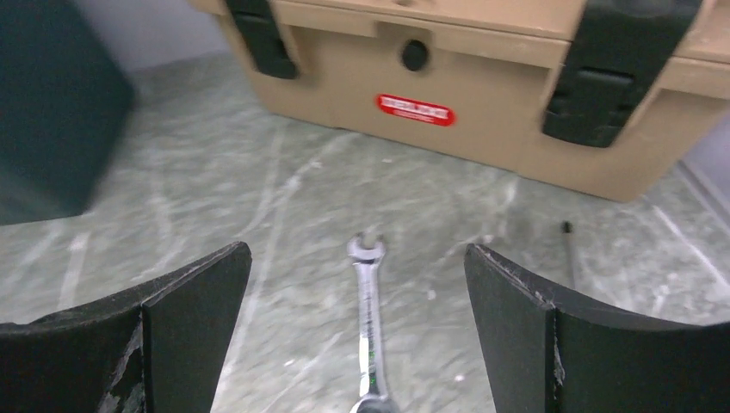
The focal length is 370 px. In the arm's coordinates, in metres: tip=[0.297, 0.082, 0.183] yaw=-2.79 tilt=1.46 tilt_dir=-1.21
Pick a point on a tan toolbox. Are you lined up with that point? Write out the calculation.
Tan toolbox: pixel (429, 73)
Spot straight below the gripper: (395, 352)
Error right in the picture ~ 0.044 m
Error up in the picture ~ 0.186 m
Picture right, in the arm's axes = (cos(yaw), sin(yaw)) = (cos(-2.79), sin(-2.79)) = (-0.939, -0.344)
Picture up, in the arm's axes = (-sin(yaw), cos(yaw)) = (0.344, -0.939)
Move = error right * picture right + error up * picture up = 0.044 * (-0.939, -0.344) + 0.186 * (0.344, -0.939) = (0.023, -0.190) m
Goal = tip + move = (0.297, 0.082) + (0.023, -0.190) = (0.320, -0.108) m
Length of the move = sqrt(0.023**2 + (-0.190)**2) = 0.191 m
Lined up (within 0.02 m)? 0.191 >= 0.02, so no
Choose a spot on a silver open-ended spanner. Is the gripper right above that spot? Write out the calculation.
Silver open-ended spanner: pixel (363, 260)
Spot straight below the gripper: (395, 352)
Error right in the picture ~ -0.026 m
Error up in the picture ~ 0.080 m
Picture right, in the arm's axes = (cos(yaw), sin(yaw)) = (cos(-2.79), sin(-2.79)) = (-0.939, -0.344)
Picture up, in the arm's axes = (-sin(yaw), cos(yaw)) = (0.344, -0.939)
Move = error right * picture right + error up * picture up = -0.026 * (-0.939, -0.344) + 0.080 * (0.344, -0.939) = (0.052, -0.066) m
Goal = tip + move = (0.297, 0.082) + (0.052, -0.066) = (0.349, 0.016) m
Length of the move = sqrt(0.052**2 + (-0.066)**2) = 0.084 m
Lined up (within 0.02 m)? 0.084 >= 0.02, so no
